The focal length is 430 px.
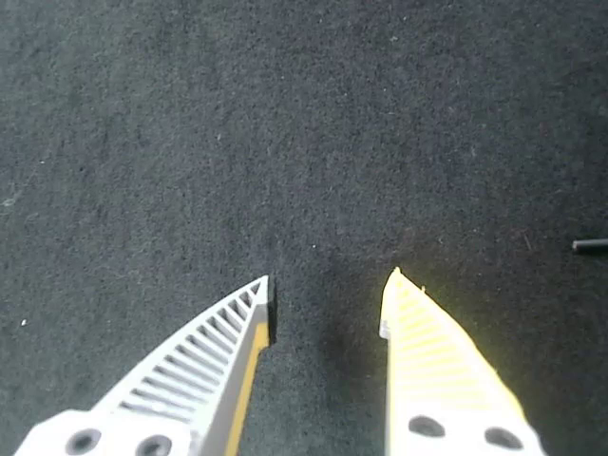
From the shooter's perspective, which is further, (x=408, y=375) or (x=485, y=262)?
(x=485, y=262)

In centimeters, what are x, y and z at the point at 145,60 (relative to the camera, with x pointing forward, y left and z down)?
(18.0, 6.2, -6.8)

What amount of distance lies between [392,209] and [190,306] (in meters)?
0.08

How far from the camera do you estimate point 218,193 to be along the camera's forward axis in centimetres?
16.1

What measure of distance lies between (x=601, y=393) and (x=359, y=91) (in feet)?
0.39

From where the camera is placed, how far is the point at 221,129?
0.17m

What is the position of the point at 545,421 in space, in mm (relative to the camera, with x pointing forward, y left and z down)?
(124, -72, 57)

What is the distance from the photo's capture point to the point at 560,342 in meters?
0.13

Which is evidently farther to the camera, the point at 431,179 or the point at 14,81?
the point at 14,81

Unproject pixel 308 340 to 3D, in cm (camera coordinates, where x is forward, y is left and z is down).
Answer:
(14.3, -0.5, 3.9)

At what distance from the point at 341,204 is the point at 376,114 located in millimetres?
35

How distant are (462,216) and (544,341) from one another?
0.143ft

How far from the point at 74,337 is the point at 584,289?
6.83 inches

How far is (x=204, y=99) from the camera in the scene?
170 millimetres

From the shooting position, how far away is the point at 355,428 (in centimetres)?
13.5

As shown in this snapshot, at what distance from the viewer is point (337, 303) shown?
14.3 cm

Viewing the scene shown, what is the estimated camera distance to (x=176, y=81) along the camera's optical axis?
0.17 metres

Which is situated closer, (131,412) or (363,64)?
(131,412)

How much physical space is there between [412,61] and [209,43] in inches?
3.16

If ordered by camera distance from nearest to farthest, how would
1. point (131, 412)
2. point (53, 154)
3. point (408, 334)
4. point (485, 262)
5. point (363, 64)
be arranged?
1. point (131, 412)
2. point (408, 334)
3. point (485, 262)
4. point (363, 64)
5. point (53, 154)

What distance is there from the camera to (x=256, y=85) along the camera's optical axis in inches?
6.53

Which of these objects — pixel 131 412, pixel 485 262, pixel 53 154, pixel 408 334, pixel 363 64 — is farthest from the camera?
pixel 53 154

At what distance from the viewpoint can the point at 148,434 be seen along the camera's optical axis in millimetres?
71
